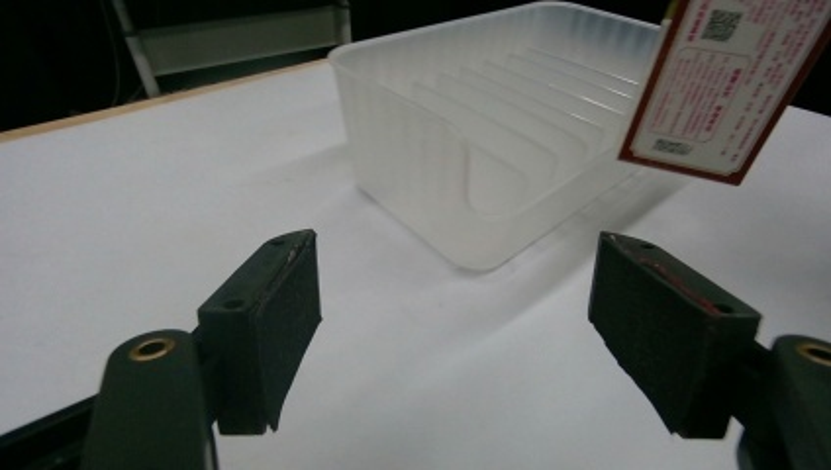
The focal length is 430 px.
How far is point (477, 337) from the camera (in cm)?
21.9
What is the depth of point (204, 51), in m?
1.52
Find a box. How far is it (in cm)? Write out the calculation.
Position in the image: (720, 83)
Endpoints: (657, 53), (787, 104)
Span in the image = √((787 - 657)² + (104 - 53)²) = 140 px
Real span ≈ 6.1 cm
Distance from the camera = focal length · real span / span in the image = 430 · 6.1 / 140 = 18.7 cm
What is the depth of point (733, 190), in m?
0.33
